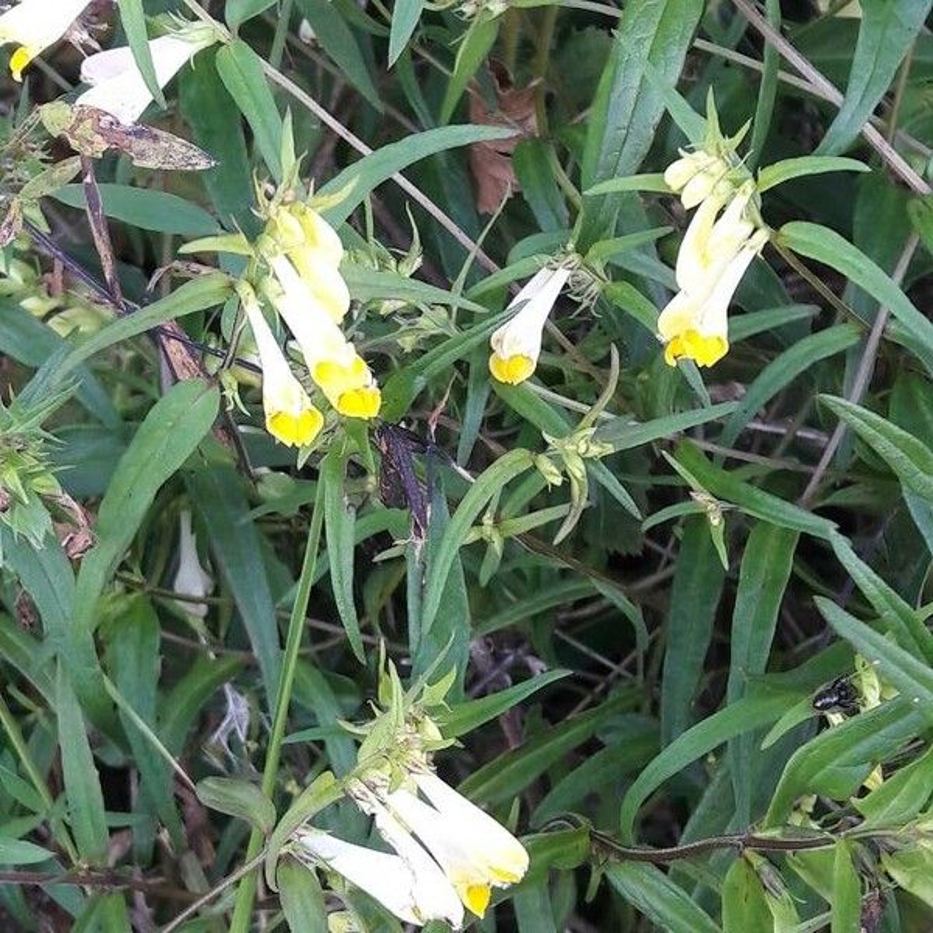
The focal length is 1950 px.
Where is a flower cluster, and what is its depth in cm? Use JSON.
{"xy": [417, 829], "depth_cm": 15.9}
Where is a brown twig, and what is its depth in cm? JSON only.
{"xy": [860, 377], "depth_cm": 18.7}
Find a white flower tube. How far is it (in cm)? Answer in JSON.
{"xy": [384, 877], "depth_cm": 16.4}
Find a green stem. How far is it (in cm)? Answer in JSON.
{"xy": [280, 714], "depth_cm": 17.2}
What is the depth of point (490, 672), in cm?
21.7
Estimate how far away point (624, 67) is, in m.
0.17
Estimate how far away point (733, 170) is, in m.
0.16
